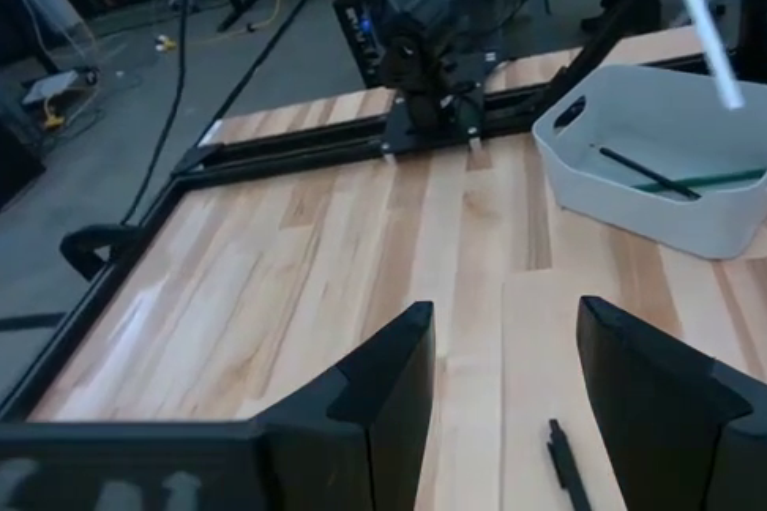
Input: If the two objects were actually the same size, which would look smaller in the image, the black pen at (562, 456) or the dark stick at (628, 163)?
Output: the dark stick
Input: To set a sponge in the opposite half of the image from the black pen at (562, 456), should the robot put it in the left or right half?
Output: left
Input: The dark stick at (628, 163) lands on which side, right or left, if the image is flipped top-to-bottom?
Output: right
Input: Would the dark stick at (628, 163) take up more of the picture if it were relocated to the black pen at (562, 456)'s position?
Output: yes
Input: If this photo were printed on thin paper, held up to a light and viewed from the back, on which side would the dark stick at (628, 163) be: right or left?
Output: left
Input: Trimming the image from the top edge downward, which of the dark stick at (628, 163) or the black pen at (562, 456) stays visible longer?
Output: the black pen
